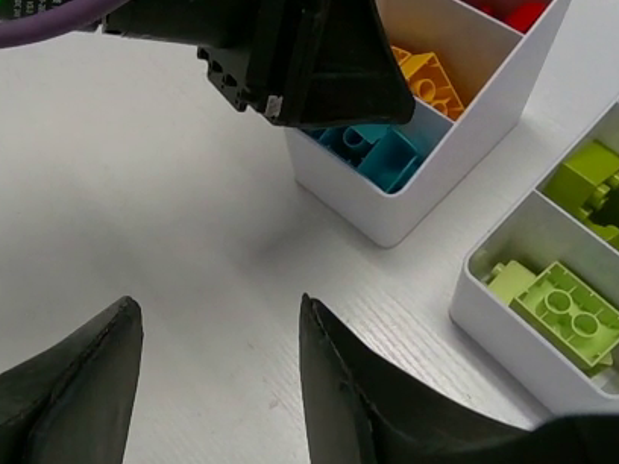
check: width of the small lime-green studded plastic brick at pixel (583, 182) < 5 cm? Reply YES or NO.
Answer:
YES
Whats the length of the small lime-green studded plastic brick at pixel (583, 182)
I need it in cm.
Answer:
3.6
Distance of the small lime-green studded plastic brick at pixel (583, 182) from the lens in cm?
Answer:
28.6
